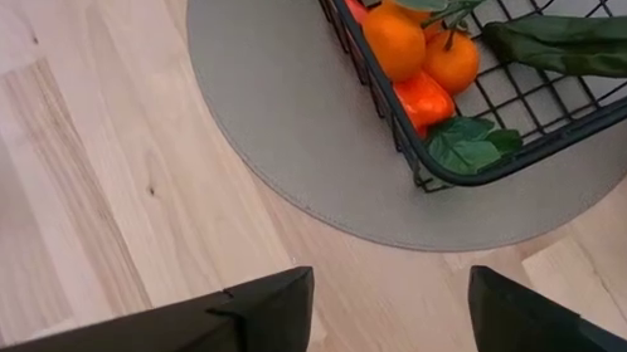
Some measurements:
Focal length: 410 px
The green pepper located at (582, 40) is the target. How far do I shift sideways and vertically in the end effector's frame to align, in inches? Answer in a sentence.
The sideways and vertical offset from the gripper's axis to the green pepper located at (582, 40) is 5.6 inches to the right and 2.7 inches up.
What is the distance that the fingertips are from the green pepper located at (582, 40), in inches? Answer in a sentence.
The distance from the fingertips to the green pepper located at (582, 40) is 9.9 inches.
